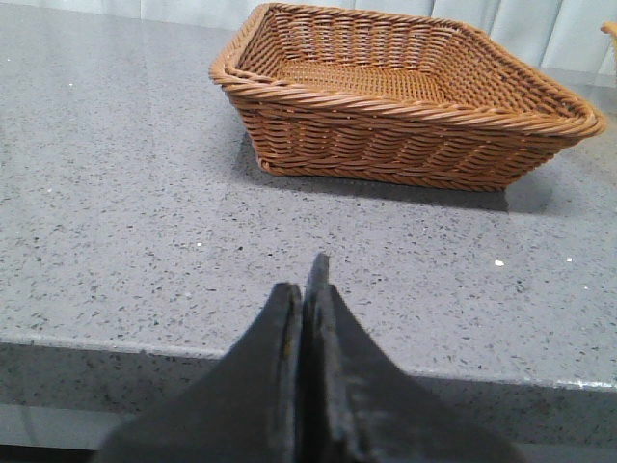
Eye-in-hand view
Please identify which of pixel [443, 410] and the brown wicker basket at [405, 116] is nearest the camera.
pixel [443, 410]
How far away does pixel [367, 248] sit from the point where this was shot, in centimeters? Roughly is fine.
around 25 centimeters
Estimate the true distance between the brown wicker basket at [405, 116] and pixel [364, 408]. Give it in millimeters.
around 216 millimeters
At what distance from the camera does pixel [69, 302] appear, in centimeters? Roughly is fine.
around 20 centimeters
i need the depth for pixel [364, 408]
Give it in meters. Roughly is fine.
around 0.06 meters
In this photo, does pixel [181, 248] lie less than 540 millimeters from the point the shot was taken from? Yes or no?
yes
